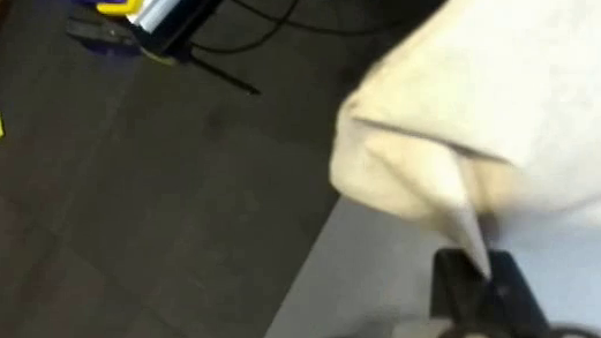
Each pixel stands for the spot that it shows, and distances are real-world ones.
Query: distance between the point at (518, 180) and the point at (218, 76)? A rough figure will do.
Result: About 1.7 m apart.
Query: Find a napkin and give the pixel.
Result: (571, 50)
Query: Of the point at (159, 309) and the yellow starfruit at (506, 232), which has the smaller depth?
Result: The camera can't see the yellow starfruit from here.
